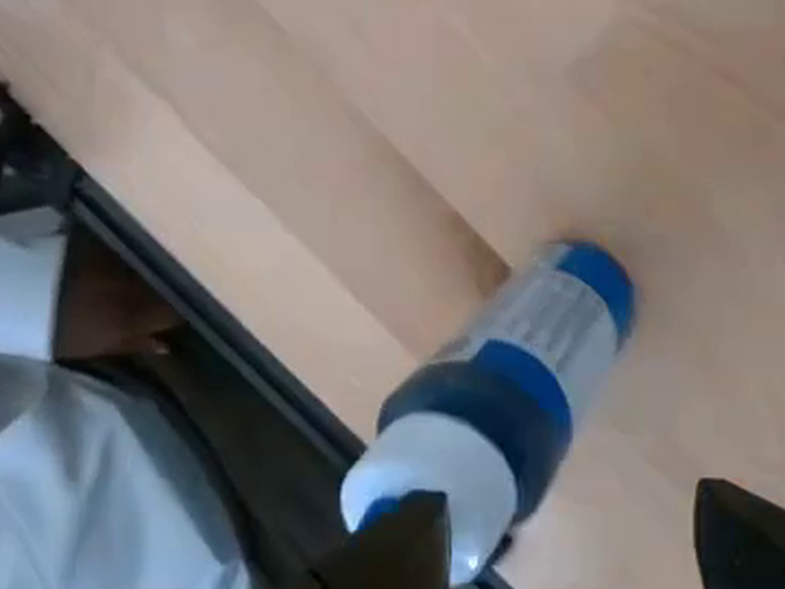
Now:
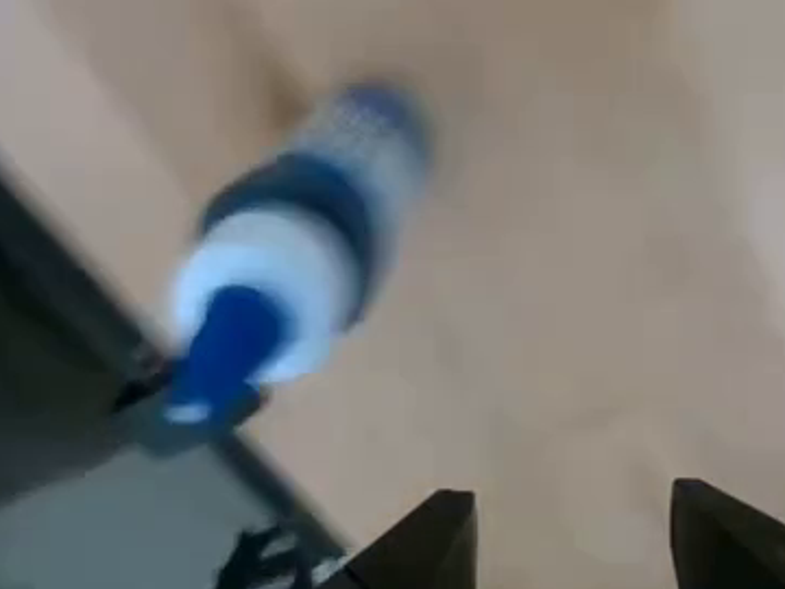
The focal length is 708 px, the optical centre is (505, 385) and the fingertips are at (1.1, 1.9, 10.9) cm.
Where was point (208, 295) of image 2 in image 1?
[369, 504]
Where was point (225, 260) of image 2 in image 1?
[379, 475]
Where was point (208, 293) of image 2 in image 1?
[369, 502]
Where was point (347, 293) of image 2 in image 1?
[512, 496]
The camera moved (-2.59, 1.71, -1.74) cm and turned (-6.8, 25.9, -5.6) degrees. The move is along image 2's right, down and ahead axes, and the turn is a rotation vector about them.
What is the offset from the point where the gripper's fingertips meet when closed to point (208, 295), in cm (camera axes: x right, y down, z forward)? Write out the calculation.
Match in image 1: (369, 504)
Lens distortion: small
With the camera's turn undone = (369, 504) rotated by (6.8, -25.9, 5.6) degrees = (-29, 400)
Shift in x = -29 - 208 = -237 px
Pixels from centre = -29 - 505 = -534 px
Depth = (focal length * move right - pixels from centre * move ahead) / shift = (708 * (-2.59) - (-534) * (-1.74)) / (-237) = (-1833.72 - 929.16) / (-237) = -2762.88 / (-237) = 11.7 cm
Right of the camera = (x - centre x) * depth / focal length = (208 - 505) * 11.7 / 708 = -4.9 cm
Down from the camera = (y - centre y) * depth / focal length = (295 - 385) * 11.7 / 708 = -1.5 cm
From the fingertips = (right, down, depth) - fingertips = (-4.9, -1.5, 11.7) - (1.1, 1.9, 10.9) = (-6.0, -3.4, 0.8) cm
Is that point where the fingertips would close? no
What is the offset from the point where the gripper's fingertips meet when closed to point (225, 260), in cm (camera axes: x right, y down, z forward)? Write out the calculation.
Match in image 1: (379, 475)
Lens distortion: small
With the camera's turn undone = (379, 475) rotated by (6.8, -25.9, 5.6) degrees = (-13, 366)
Shift in x = -13 - 225 = -238 px
Pixels from centre = -13 - 505 = -518 px
Depth = (focal length * move right - pixels from centre * move ahead) / shift = (708 * (-2.59) - (-518) * (-1.74)) / (-238) = (-1833.72 - 901.32) / (-238) = -2735.04 / (-238) = 11.5 cm
Right of the camera = (x - centre x) * depth / focal length = (225 - 505) * 11.5 / 708 = -4.5 cm
Down from the camera = (y - centre y) * depth / focal length = (260 - 385) * 11.5 / 708 = -2.0 cm
From the fingertips = (right, down, depth) - fingertips = (-4.5, -2.0, 11.5) - (1.1, 1.9, 10.9) = (-5.6, -3.9, 0.6) cm
Is that point where the fingertips would close? no
